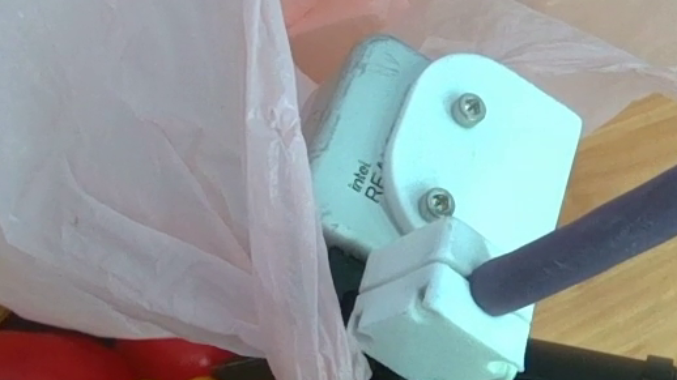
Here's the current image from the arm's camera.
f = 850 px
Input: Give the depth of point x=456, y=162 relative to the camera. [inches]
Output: 5.6 in
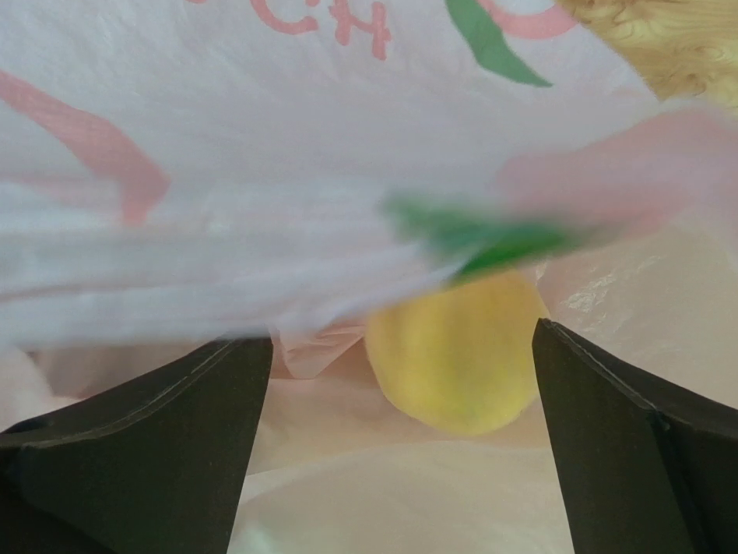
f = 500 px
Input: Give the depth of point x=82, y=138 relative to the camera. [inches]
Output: 11.2 in
